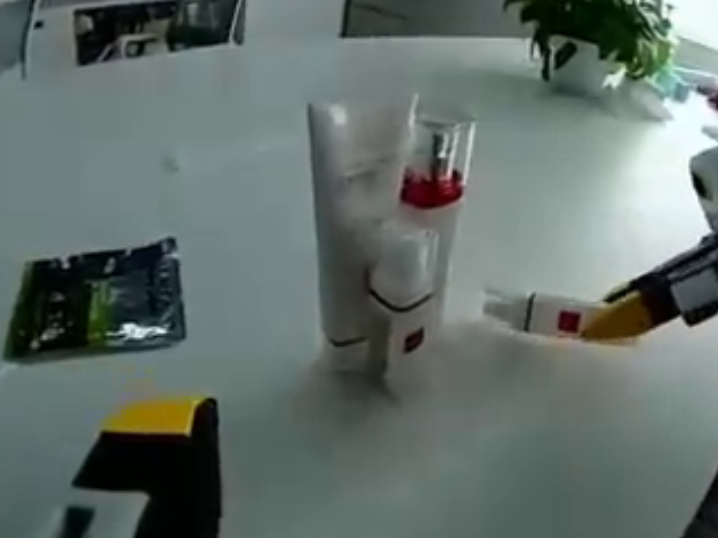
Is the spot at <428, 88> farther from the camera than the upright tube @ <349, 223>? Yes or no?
yes
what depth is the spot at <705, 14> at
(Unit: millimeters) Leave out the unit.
1616
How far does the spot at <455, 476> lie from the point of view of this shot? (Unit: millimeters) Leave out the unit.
253
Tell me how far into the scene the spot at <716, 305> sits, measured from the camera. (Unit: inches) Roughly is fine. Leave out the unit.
10
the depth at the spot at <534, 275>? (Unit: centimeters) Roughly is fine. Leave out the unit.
40
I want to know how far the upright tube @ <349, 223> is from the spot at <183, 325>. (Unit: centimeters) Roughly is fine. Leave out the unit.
17
